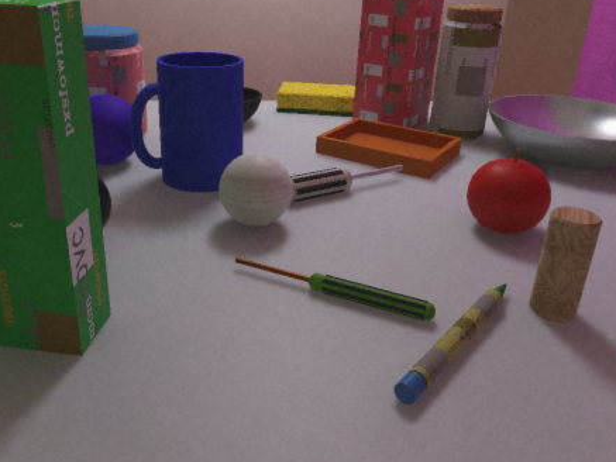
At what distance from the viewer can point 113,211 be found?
47.0 centimetres

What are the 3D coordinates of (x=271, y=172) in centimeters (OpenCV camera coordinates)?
(-2.7, -4.3, 43.1)

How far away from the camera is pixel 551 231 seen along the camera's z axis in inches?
13.81

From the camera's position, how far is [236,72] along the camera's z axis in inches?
19.18

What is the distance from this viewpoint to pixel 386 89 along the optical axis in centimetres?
69.7

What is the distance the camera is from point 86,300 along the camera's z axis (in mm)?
307

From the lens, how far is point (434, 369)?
0.305 metres

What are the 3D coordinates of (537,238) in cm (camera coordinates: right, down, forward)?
(17.6, 0.5, 46.8)

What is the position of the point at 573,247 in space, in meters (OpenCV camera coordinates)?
(0.148, 0.009, 0.344)

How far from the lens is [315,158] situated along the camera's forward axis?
0.610m

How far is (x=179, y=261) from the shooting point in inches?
15.95

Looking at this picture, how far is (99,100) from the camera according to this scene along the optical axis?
20.84 inches
